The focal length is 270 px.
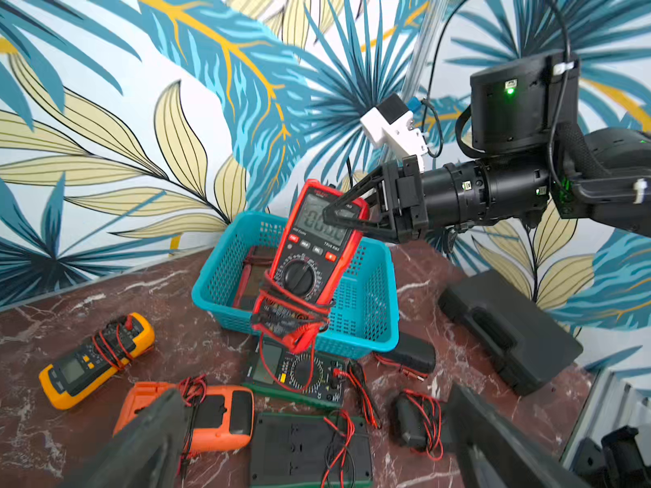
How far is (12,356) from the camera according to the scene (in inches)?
16.42

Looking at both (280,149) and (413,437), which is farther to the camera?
(280,149)

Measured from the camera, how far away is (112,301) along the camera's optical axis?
51.5cm

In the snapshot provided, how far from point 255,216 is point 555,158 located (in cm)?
52.0

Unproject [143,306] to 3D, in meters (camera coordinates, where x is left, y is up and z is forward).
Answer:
(0.355, -0.114, 0.522)

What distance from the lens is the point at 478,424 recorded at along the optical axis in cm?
7.8

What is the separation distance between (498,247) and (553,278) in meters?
0.131

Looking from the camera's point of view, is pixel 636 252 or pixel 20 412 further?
pixel 636 252

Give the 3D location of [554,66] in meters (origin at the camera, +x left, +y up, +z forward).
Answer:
(-0.167, 0.121, 0.205)

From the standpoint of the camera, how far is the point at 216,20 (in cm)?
45.5

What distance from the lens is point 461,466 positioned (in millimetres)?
89

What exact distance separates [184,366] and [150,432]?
0.454m

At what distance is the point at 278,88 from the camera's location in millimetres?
590

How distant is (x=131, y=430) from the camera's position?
0.072m

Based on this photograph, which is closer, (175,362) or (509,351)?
(175,362)

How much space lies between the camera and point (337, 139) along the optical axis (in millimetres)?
779

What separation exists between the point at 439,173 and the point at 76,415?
1.862 feet

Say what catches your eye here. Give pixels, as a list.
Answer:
- basket (366, 334)
